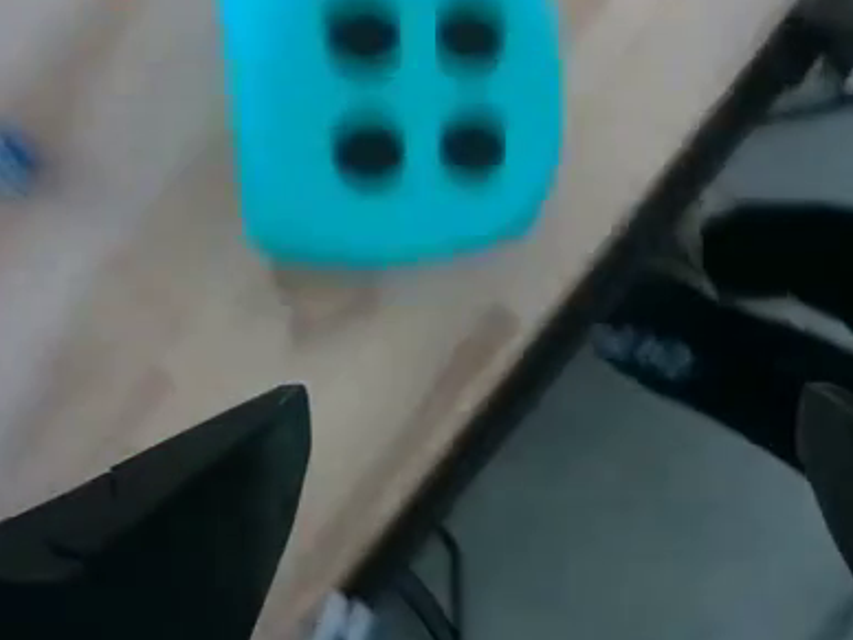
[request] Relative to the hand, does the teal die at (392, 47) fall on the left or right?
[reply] Left.
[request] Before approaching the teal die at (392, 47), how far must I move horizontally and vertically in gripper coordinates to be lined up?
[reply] 3.3 cm to the left, 5.1 cm up.
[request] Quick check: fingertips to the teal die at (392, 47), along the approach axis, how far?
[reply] 7.1 cm.
